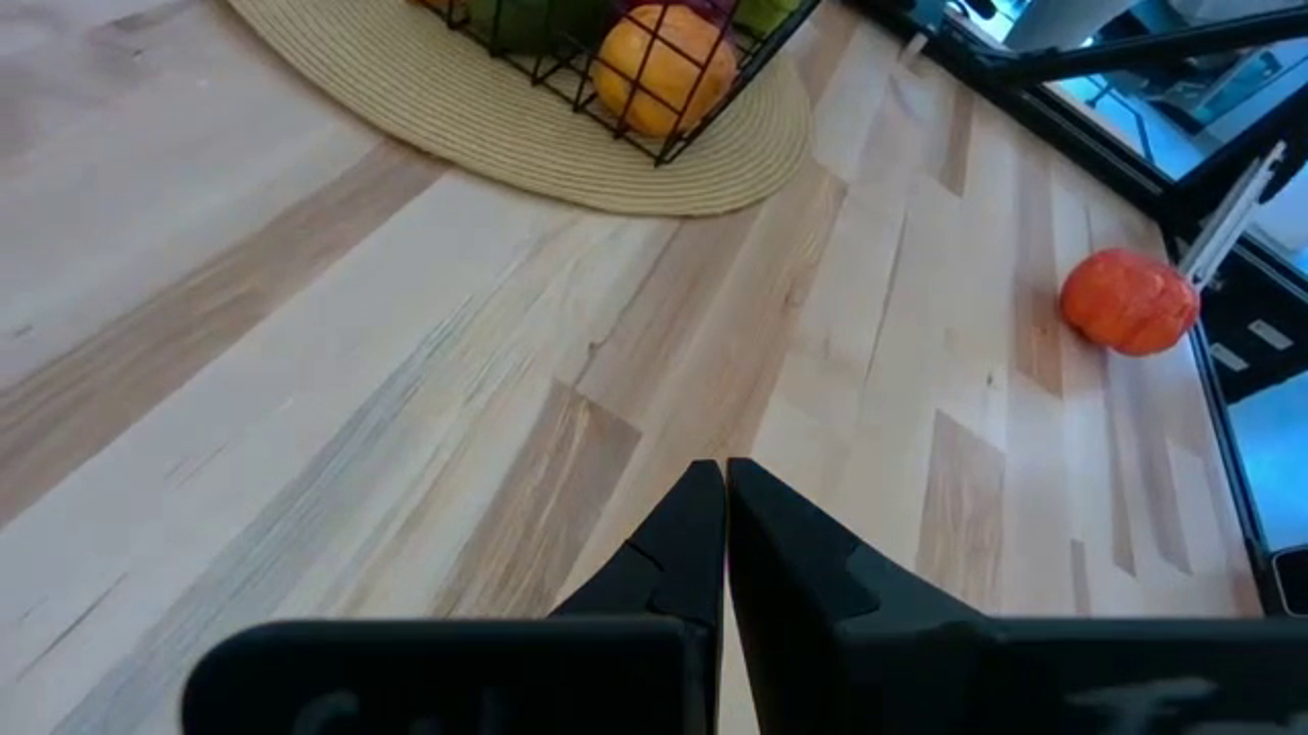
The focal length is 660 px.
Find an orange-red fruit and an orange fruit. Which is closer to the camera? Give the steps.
Orange-red fruit: at (1129, 303), depth ~ 42.4 cm
Orange fruit: at (669, 74), depth ~ 32.3 cm
Comparison: 32.3 < 42.4
Answer: orange fruit
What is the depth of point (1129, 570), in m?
0.344
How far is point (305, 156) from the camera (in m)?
0.264
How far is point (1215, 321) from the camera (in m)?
0.681
